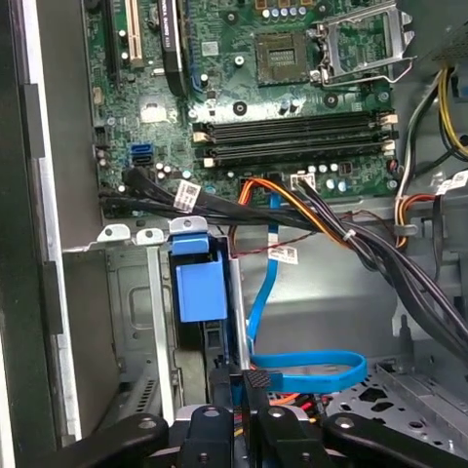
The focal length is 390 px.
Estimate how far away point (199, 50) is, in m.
0.318
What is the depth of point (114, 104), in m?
0.318
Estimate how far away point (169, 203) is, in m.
0.257
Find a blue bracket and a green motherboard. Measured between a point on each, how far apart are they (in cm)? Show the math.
Blue bracket: at (202, 296), depth ≈ 17.8 cm
Green motherboard: at (252, 56), depth ≈ 31.8 cm
Gap in the image plane ≈ 18.1 cm
Depth gap = 31.8 - 17.8 = 14.0 cm
Total distance = √(gap in the image plane² + depth gap²) = √(18.1² + 14.0²) = 22.9 cm
